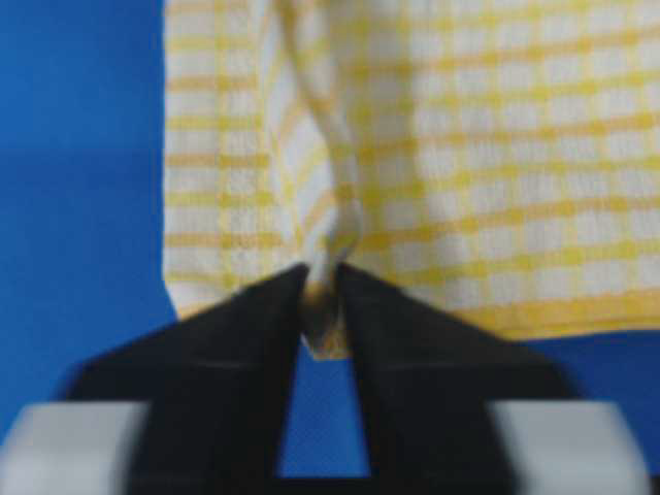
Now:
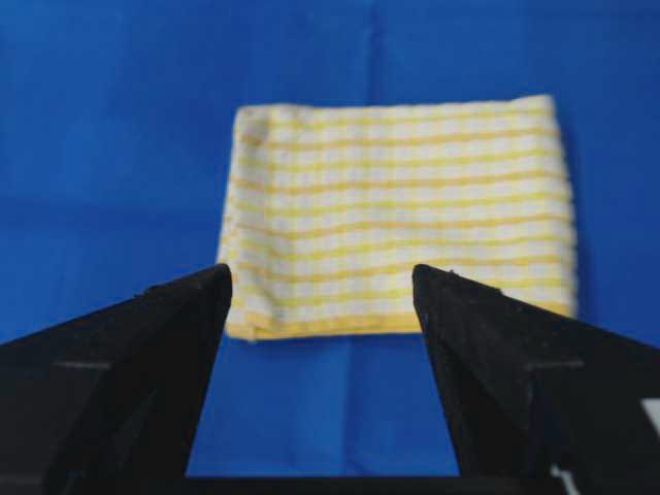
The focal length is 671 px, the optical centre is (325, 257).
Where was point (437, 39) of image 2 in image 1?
out of view
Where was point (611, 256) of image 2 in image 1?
out of view
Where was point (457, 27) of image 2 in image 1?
out of view
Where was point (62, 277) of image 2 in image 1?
out of view
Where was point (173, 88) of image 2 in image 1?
out of view
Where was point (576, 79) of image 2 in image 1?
out of view
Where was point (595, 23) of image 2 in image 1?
out of view
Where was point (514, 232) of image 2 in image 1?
out of view
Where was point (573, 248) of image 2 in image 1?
out of view
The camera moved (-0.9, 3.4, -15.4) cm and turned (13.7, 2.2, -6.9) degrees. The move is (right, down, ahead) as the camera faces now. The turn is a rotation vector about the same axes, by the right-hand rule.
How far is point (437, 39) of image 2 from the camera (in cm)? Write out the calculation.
Same point in image 1: out of view, so can't triangulate
Estimated depth ≈ 40.3 cm
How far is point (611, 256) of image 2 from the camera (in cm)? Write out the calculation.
Same point in image 1: out of view, so can't triangulate
Estimated depth ≈ 33.3 cm
